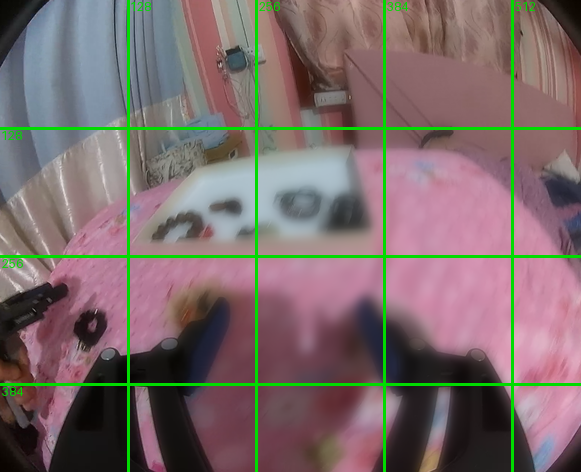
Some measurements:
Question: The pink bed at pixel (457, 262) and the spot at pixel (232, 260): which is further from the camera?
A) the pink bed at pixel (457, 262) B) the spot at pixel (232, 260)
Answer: B

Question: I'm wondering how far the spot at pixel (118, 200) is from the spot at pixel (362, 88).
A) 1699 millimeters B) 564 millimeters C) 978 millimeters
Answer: C

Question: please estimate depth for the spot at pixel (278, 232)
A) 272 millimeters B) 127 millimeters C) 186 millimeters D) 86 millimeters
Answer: A

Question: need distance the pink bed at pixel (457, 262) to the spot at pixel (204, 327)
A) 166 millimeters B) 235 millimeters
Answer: B

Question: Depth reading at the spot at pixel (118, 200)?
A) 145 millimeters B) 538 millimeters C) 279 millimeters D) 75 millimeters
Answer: B

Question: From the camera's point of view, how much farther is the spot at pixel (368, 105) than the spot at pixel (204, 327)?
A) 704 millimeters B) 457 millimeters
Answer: A

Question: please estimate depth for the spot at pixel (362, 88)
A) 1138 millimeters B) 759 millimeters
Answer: B

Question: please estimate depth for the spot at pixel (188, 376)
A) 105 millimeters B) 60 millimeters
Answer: B

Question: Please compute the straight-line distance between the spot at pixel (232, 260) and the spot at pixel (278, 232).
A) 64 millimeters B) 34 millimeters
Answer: A

